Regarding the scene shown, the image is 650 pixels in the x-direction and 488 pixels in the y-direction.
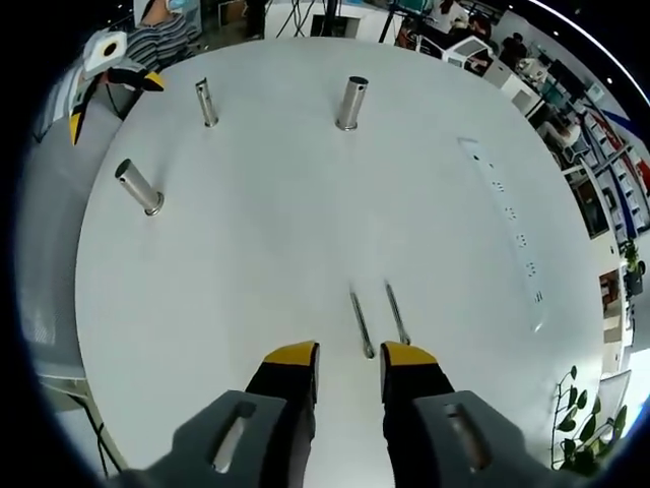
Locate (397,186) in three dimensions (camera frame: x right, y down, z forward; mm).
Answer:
(59, -63, 203)

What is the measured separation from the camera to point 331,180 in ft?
0.63

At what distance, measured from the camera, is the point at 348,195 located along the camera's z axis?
0.19m

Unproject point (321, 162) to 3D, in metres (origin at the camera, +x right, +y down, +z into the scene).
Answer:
(-0.016, -0.085, 0.198)

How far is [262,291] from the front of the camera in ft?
0.50

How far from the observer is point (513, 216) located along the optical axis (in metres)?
0.23

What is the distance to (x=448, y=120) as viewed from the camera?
274mm

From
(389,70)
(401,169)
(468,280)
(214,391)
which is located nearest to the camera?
(214,391)

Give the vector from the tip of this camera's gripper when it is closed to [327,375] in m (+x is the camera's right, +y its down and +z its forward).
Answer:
(-0.012, 0.030, 0.013)

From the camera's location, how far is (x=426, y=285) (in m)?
0.17

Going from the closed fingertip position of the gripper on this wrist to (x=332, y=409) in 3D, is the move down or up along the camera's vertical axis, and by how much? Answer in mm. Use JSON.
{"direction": "down", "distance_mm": 58}

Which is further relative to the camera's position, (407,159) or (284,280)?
(407,159)

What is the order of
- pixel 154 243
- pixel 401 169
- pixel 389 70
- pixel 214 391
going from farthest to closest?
pixel 389 70
pixel 401 169
pixel 154 243
pixel 214 391

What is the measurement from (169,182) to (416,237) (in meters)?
0.26

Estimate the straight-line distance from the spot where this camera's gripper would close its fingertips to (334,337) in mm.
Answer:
25

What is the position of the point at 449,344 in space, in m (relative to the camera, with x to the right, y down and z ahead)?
(0.098, 0.084, 0.160)

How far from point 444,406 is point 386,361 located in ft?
0.12

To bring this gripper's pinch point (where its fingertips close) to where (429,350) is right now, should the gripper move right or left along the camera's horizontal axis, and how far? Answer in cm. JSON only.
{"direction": "right", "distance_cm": 7.2}

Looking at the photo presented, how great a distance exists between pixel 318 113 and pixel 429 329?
26.0 cm

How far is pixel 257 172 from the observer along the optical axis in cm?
18.3

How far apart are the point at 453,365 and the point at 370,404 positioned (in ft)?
0.27

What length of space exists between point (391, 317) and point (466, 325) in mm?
81

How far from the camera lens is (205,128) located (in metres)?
0.19

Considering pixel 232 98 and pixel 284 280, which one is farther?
pixel 232 98

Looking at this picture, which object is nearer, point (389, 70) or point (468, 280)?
point (468, 280)

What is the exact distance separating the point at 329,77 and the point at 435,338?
373 mm

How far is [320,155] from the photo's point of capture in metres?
0.20
